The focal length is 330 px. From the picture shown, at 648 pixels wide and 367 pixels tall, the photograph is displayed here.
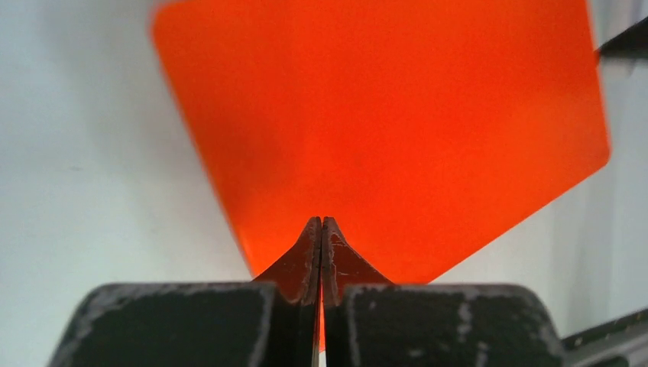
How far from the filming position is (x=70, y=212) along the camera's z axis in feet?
0.628

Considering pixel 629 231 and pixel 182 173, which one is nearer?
pixel 182 173

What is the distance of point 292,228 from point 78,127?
143 millimetres

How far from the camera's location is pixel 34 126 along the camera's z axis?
0.182 meters

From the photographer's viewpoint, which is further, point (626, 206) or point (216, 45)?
point (626, 206)

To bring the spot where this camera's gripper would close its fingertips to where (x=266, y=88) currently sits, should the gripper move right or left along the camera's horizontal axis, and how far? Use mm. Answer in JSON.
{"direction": "left", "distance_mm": 37}

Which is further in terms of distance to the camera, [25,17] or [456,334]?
[25,17]

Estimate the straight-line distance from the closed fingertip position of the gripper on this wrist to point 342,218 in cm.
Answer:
9.1

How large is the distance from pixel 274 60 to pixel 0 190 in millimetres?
170

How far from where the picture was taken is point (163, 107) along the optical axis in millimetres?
209

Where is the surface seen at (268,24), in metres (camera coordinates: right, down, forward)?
(-0.036, -0.102, 0.207)

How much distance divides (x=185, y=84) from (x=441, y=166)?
19.6cm

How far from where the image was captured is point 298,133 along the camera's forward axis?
22.1 cm

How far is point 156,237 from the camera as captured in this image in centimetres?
21.1

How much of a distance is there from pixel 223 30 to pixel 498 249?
33.5 cm

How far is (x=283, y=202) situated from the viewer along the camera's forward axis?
0.224 metres

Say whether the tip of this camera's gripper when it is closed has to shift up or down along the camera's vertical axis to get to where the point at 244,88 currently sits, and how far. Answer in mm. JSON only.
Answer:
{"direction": "up", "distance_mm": 79}

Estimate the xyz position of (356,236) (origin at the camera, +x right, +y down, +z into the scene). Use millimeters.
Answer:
(23, 38, 244)

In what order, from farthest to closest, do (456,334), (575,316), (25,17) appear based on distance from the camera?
(575,316)
(25,17)
(456,334)

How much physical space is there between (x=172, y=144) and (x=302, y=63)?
0.100 m

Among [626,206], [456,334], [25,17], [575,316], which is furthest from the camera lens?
[626,206]

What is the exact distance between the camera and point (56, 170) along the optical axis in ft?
0.616

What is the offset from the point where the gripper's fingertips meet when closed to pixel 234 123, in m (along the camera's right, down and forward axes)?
(-0.057, -0.057, 0.061)

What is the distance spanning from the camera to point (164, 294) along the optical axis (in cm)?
3.3

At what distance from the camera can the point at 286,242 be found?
0.230 metres

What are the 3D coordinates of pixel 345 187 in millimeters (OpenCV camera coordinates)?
(14, 2, 236)

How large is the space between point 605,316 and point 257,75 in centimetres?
56.1
